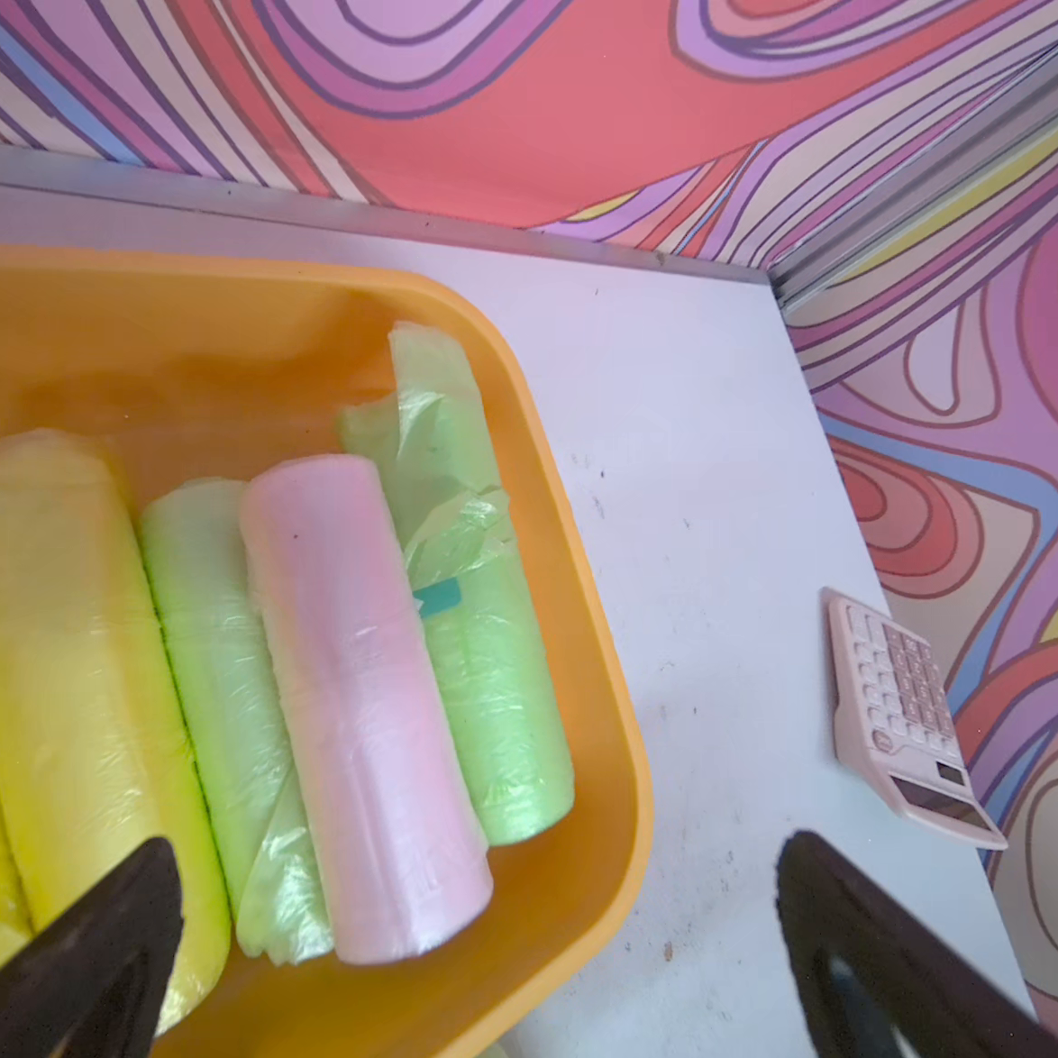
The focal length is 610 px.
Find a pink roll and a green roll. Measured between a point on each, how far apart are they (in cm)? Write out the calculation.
Pink roll: at (400, 843), depth ≈ 16.7 cm
Green roll: at (424, 437), depth ≈ 20.7 cm
Offset in the image plane ≈ 11.1 cm
Depth offset = 20.7 - 16.7 = 4.0 cm
Distance = √(offset in the image plane² + depth offset²) = √(11.1² + 4.0²) = 11.8 cm
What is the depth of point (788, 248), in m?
0.547
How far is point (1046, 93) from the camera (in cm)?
40.6
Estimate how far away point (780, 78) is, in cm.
36.9
